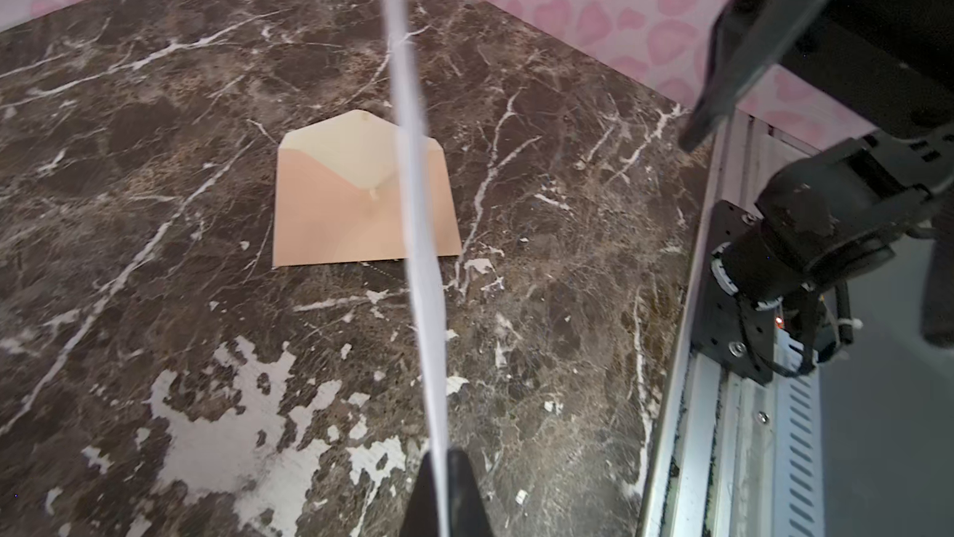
the peach-tan envelope at (339, 213) sideways distance from gripper (cm): 8.6 left
forward end effector travel left to the peach-tan envelope at (339, 213) (cm): 27.2
